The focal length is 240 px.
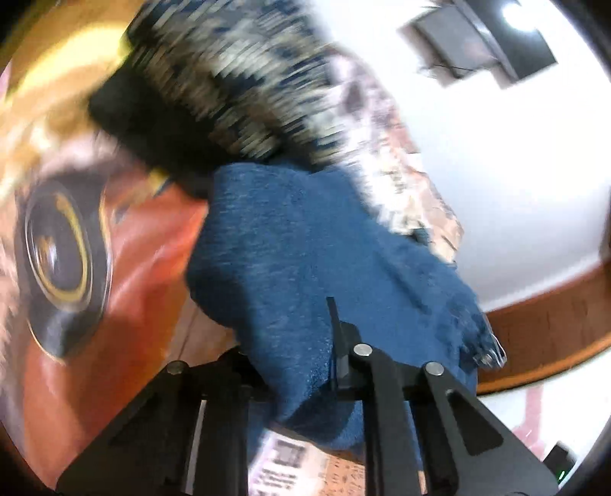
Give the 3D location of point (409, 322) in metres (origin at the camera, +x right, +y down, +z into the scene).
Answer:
(0.083, 0.062, 0.171)

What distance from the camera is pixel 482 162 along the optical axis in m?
0.995

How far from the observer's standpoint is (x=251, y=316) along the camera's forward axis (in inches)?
2.71

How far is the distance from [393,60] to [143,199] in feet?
4.127

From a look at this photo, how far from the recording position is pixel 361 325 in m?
0.142

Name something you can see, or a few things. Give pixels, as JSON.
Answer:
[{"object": "denim", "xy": [306, 248]}]

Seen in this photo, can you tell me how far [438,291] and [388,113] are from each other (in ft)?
1.630

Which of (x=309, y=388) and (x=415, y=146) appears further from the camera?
(x=415, y=146)

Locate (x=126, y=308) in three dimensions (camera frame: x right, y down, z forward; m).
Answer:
(-0.123, 0.042, 0.122)

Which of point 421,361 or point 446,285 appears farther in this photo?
point 446,285

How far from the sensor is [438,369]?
0.064m

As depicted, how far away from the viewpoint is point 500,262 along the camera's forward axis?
1.341 metres

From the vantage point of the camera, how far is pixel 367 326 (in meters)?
0.145

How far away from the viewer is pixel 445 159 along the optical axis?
109.5 cm

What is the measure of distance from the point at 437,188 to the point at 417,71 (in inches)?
27.40

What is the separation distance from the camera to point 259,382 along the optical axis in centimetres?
7.1

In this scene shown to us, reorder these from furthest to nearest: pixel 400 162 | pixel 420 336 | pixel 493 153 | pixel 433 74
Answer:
pixel 493 153 > pixel 433 74 > pixel 400 162 > pixel 420 336

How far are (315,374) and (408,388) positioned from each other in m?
0.033
